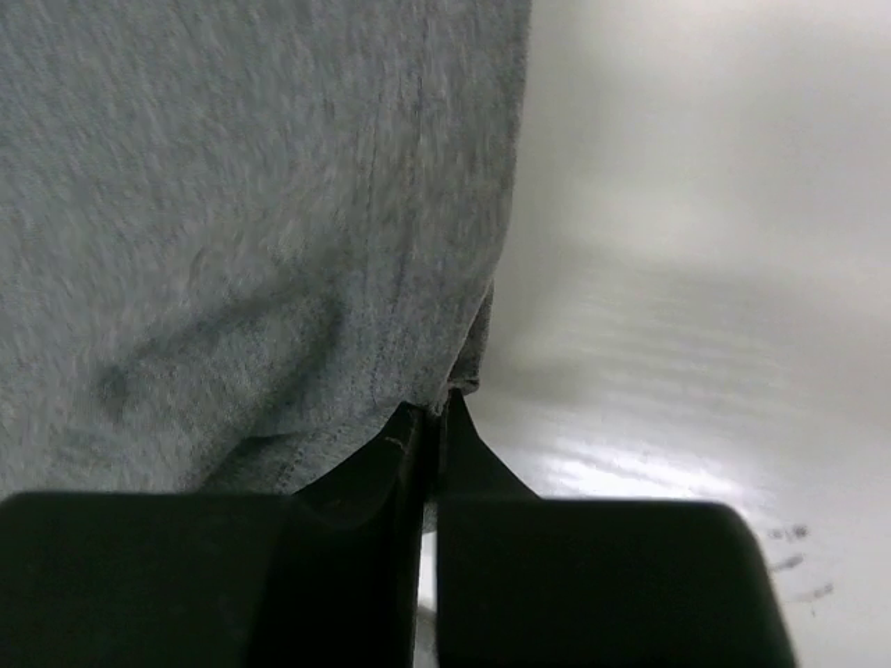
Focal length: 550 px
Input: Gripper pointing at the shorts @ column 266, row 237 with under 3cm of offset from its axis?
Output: no
